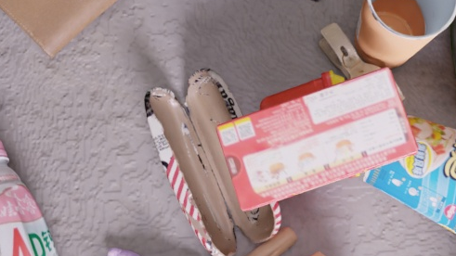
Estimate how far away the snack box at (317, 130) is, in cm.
70.0
